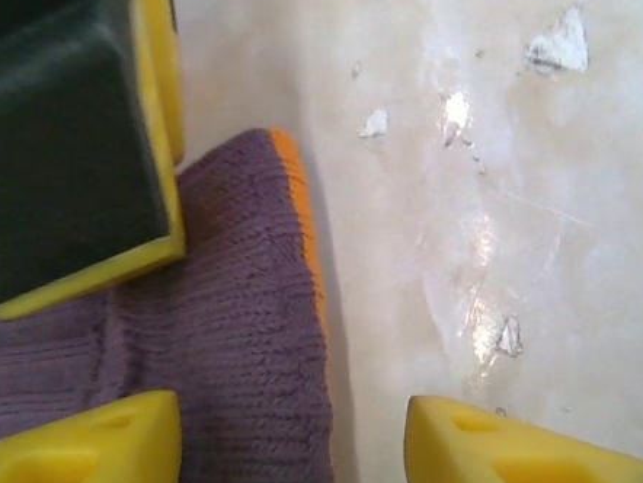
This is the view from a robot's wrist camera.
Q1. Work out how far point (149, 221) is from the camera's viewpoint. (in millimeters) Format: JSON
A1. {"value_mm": 87}

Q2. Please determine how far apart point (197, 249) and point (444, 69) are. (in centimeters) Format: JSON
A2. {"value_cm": 6.9}

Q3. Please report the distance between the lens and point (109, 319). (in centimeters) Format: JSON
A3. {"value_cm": 12.4}

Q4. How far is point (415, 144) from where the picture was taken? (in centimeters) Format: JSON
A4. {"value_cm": 12.8}

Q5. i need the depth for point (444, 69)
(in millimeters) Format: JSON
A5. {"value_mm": 131}

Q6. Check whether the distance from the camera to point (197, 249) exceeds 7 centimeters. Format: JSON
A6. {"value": true}

